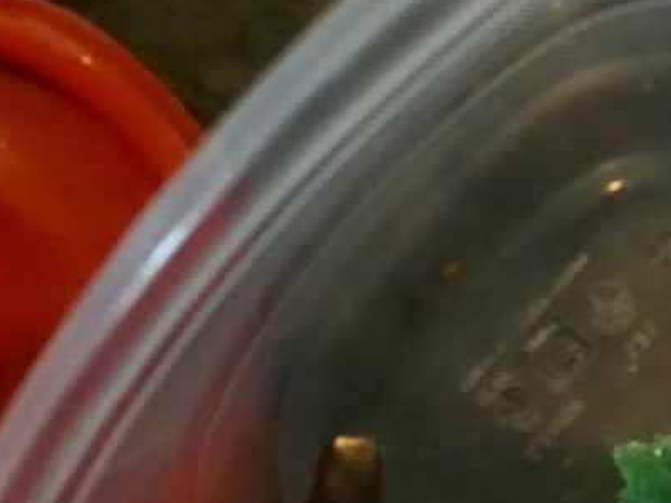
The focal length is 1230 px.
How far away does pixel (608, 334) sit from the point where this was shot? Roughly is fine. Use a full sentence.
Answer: Pixel (608, 334) has a depth from the camera of 19 centimeters.
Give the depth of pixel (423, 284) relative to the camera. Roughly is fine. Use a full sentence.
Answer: The distance from the camera to pixel (423, 284) is 19 centimeters.
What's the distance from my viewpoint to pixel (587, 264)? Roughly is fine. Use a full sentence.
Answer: In this image, the depth of pixel (587, 264) is roughly 19 centimeters.
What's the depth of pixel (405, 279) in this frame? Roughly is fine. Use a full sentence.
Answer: From the viewpoint of this photo, pixel (405, 279) is 19 centimeters away.
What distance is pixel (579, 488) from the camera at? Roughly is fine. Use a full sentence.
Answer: The distance from the camera to pixel (579, 488) is 20 centimeters.
